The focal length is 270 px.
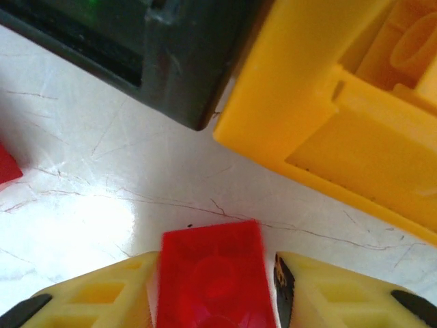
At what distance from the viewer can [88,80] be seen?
8.7 cm

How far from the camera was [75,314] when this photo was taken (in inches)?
2.26

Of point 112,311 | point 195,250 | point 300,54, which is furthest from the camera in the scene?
point 195,250

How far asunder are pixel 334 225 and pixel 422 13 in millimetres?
70

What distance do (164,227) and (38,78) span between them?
0.066 metres

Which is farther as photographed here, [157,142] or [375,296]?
[157,142]

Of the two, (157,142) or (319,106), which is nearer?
(319,106)

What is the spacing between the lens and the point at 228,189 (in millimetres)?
94

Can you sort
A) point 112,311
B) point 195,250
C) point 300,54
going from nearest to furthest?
point 300,54, point 112,311, point 195,250

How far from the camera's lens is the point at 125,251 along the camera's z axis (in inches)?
3.96

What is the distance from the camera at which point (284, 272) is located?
7.5cm

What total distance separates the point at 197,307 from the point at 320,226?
0.051m

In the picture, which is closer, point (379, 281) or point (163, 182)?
point (379, 281)

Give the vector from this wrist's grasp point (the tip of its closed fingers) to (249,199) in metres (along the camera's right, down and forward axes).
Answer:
(0.011, -0.023, 0.002)

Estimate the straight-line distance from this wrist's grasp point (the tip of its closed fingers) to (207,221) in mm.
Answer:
16

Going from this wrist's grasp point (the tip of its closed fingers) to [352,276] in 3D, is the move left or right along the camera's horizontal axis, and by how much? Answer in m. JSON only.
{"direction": "right", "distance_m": 0.035}

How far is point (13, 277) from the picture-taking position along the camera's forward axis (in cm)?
10.5

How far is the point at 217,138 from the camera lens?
0.057 m

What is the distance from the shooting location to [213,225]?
96mm

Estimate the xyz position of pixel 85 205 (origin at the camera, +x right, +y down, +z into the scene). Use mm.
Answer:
(-47, 15, 97)

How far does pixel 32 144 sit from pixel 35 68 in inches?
1.01

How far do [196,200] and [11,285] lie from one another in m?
0.083

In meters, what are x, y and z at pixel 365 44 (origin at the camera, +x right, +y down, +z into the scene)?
(0.044, -0.035, 0.077)

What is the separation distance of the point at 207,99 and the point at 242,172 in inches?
1.92

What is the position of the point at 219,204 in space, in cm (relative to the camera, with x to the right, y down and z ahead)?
(0.1, 1.4, 9.5)

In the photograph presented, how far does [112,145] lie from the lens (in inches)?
3.62
